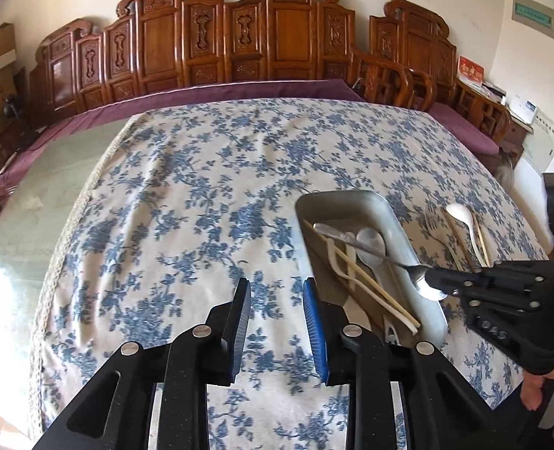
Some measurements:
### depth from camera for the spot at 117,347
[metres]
0.197 metres

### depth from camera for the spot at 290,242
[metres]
0.303 metres

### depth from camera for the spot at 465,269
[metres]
0.277 metres

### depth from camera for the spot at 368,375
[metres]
0.061 metres

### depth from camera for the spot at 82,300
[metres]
0.224 metres

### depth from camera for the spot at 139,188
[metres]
0.357 metres

